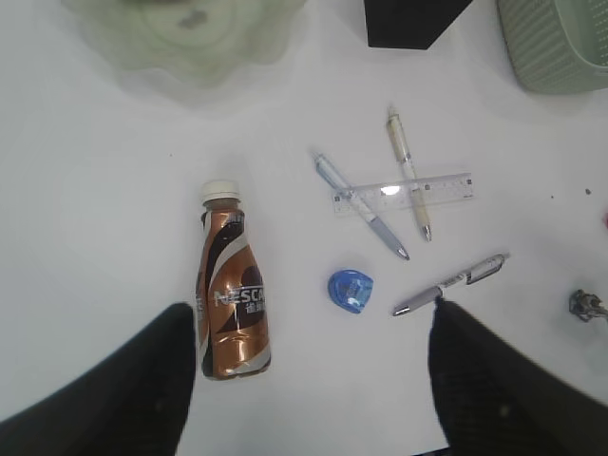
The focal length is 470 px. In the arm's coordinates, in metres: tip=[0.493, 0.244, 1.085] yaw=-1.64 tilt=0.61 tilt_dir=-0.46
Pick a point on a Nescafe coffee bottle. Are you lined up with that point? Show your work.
Nescafe coffee bottle: at (231, 303)
Spot straight below the gripper: (222, 310)
Offset right in the image ≈ 0.007 m
Offset up in the image ≈ 0.005 m
Image right, in the arm's axes = (cos(yaw), sin(yaw)) = (cos(-1.64), sin(-1.64)) = (-0.069, -0.998)
Image up, in the arm's axes = (-sin(yaw), cos(yaw)) = (0.998, -0.069)
Move = offset right × image right + offset up × image up = 0.007 × (-0.069, -0.998) + 0.005 × (0.998, -0.069) = (0.005, -0.007) m
Target = tip + move = (0.493, 0.244) + (0.005, -0.007) = (0.498, 0.237) m
Distance to move = √(0.005² + (-0.007)²) = 0.009 m
Lined up (within 0.02 m)? 0.009 < 0.02, so yes
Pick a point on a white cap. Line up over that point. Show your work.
White cap: at (216, 189)
Spot straight below the gripper: (222, 310)
Offset right in the image ≈ -0.009 m
Offset up in the image ≈ 0.102 m
Image right, in the arm's axes = (cos(yaw), sin(yaw)) = (cos(-1.64), sin(-1.64)) = (-0.069, -0.998)
Image up, in the arm's axes = (-sin(yaw), cos(yaw)) = (0.998, -0.069)
Move = offset right × image right + offset up × image up = -0.009 × (-0.069, -0.998) + 0.102 × (0.998, -0.069) = (0.102, 0.002) m
Target = tip + move = (0.493, 0.244) + (0.102, 0.002) = (0.595, 0.246) m
Distance to move = √(0.102² + 0.002²) = 0.102 m
Lined up already (within 0.02 m)? 0.102 ≥ 0.02, so no
